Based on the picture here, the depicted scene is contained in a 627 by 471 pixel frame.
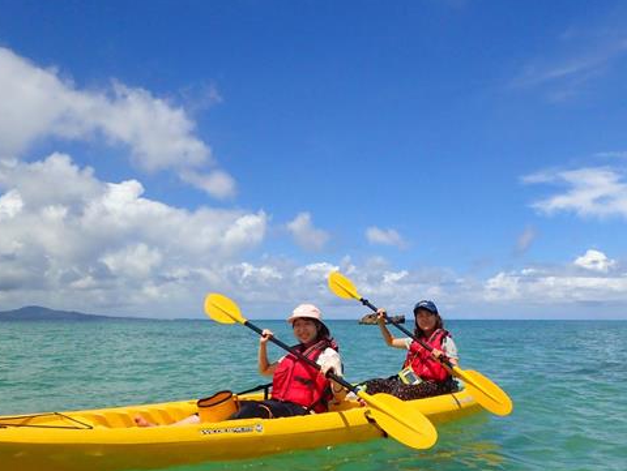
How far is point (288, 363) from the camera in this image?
590 cm

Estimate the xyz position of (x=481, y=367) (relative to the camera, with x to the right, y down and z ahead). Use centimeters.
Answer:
(482, 380, 1521)

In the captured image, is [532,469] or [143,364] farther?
[143,364]

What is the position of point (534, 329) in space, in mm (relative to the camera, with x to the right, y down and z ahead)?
(24218, 10354, 57876)

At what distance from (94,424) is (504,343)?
25.9m

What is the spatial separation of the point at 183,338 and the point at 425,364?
102ft

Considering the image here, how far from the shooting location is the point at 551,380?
471 inches

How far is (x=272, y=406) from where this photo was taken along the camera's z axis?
18.5 ft

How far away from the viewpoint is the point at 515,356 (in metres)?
18.9

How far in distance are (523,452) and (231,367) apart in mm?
11034

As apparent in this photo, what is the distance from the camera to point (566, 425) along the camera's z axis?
23.9 ft

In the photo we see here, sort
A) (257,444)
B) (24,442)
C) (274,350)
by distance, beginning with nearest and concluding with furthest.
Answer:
(24,442), (257,444), (274,350)

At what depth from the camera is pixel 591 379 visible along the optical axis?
480 inches

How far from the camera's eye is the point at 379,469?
5341 millimetres

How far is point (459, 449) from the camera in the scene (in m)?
6.08

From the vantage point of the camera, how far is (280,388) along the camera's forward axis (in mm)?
5994

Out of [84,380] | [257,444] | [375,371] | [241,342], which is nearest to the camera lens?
[257,444]

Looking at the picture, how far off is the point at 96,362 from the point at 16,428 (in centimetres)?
1347

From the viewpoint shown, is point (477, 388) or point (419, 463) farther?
point (477, 388)

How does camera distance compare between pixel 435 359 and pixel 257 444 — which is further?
pixel 435 359

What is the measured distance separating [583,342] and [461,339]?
6.98 m

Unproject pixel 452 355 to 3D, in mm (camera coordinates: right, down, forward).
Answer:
(1946, 1689, 7434)

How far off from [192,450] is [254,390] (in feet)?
4.40
